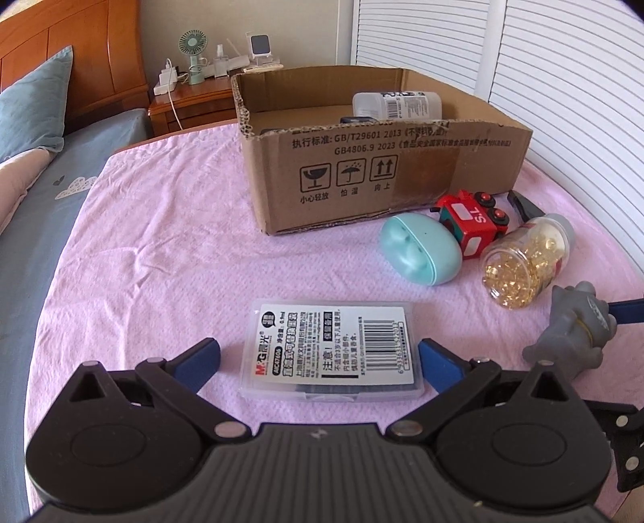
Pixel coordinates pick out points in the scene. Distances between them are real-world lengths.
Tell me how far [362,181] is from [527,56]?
559mm

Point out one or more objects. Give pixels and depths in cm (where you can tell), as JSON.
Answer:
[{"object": "cardboard box", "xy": [362, 177], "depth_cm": 19.1}, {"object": "mint egg-shaped case", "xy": [421, 254], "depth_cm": 17.2}, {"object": "red toy truck", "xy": [473, 225], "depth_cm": 18.0}, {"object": "pink cloth", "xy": [161, 250], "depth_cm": 19.9}, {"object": "white bottle", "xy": [397, 106], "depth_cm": 26.4}, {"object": "blue pillow", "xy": [32, 105]}]

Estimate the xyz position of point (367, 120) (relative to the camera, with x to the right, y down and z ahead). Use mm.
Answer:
(37, -113, 206)

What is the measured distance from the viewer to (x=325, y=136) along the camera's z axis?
16.0 cm

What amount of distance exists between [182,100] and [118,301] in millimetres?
769

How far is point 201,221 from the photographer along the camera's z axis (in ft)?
0.730

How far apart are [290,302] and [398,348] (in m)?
0.063

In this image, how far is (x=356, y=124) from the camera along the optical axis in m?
0.162

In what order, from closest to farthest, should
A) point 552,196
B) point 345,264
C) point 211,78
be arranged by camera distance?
1. point 345,264
2. point 552,196
3. point 211,78

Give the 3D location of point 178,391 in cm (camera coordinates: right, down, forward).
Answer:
(-3.9, 3.4, 7.3)

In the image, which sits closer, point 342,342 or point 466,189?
point 342,342

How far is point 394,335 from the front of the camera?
5.73 inches

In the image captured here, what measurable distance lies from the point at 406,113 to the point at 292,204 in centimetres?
17.9

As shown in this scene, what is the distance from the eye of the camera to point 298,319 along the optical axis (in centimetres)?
15.4

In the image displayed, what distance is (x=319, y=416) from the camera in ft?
0.419

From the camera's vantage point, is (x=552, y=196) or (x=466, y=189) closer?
(x=466, y=189)

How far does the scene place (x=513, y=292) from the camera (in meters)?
0.155

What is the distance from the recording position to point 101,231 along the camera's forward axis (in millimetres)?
218
